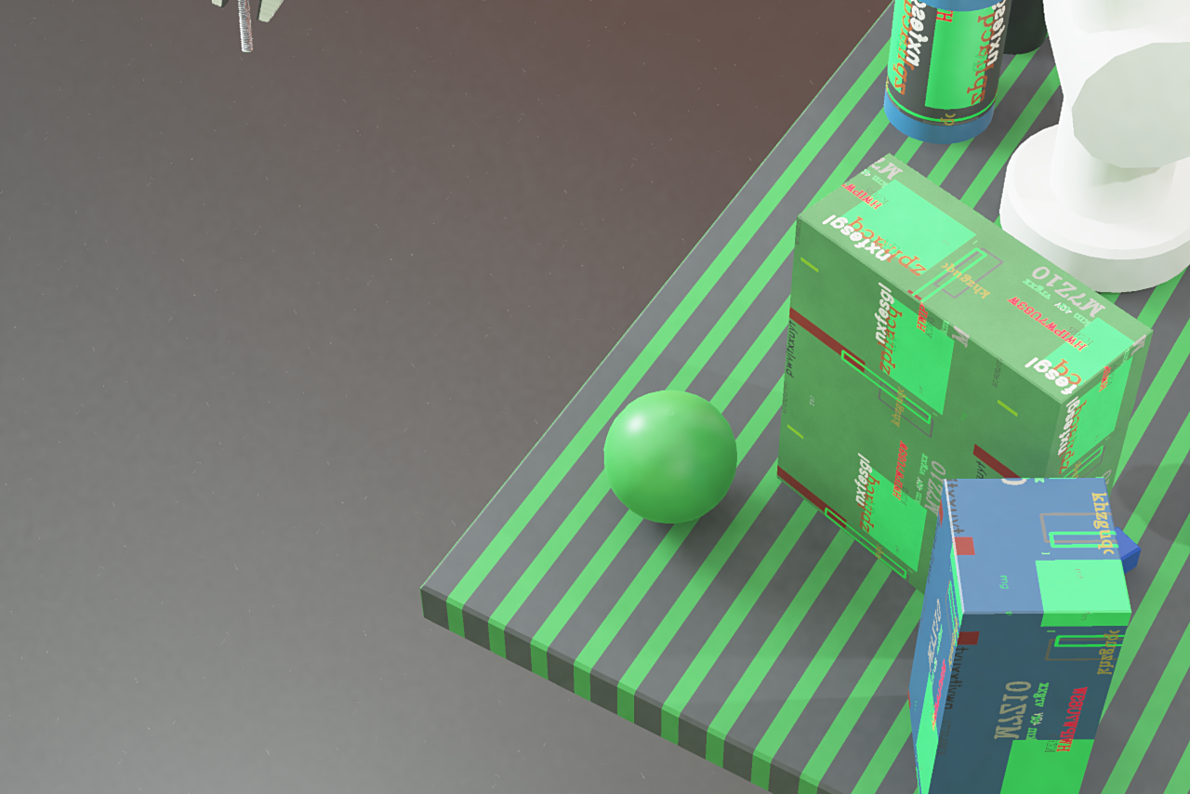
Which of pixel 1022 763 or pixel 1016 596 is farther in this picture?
pixel 1022 763

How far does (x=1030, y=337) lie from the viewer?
0.984 meters

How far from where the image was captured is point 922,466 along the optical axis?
3.510 ft

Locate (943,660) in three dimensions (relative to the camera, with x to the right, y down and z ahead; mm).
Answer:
(155, 117, 974)

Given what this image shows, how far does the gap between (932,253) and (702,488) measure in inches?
7.31

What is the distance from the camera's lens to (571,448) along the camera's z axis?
3.946 feet

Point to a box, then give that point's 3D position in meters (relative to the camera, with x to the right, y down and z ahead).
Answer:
[1016, 636], at (0.179, 0.102, 0.930)

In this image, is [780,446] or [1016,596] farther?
[780,446]

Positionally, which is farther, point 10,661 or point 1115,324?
point 10,661

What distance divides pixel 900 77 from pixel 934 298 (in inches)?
14.73

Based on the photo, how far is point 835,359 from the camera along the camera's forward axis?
1.079 meters

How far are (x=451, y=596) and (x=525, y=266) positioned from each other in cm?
146.5

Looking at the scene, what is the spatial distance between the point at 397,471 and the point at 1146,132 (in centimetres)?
131.4

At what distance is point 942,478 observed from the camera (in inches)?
41.82

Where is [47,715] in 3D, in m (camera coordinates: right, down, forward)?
(-0.545, 0.317, 2.178)

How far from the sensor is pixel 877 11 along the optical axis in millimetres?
2880

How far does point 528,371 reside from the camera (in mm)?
2471

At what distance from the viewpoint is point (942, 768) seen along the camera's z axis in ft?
3.312
